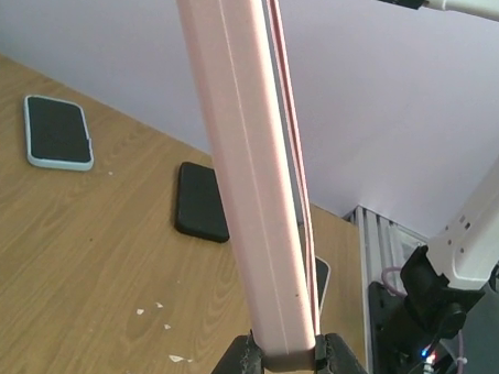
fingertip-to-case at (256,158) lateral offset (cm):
left: 0.6
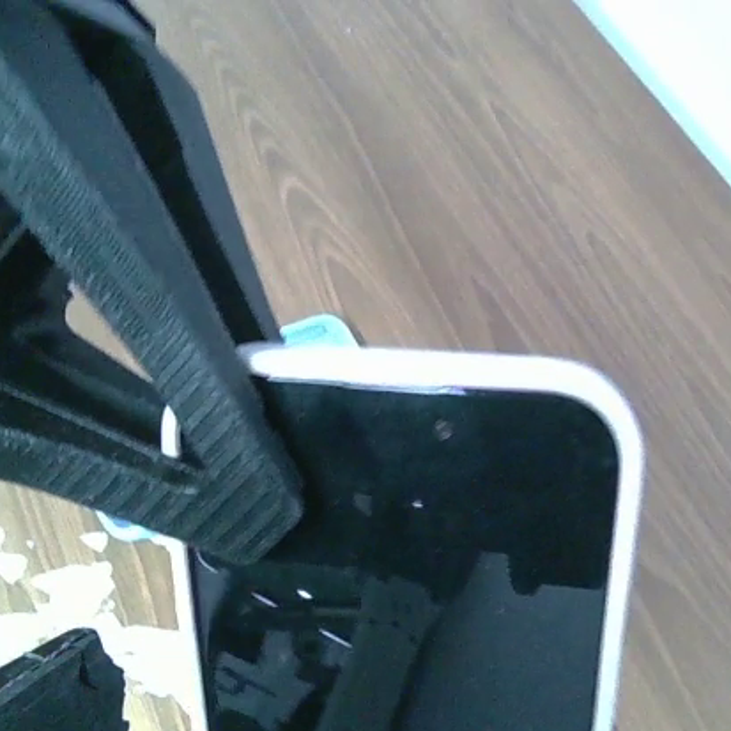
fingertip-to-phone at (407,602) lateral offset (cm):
left: 0.7
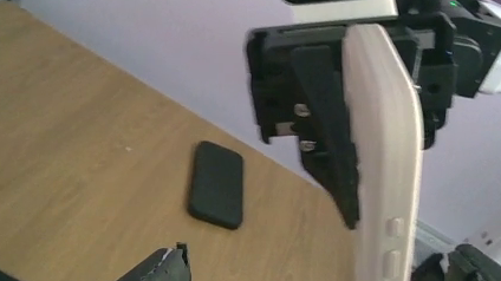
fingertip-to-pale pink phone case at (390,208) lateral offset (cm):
right: 2.0
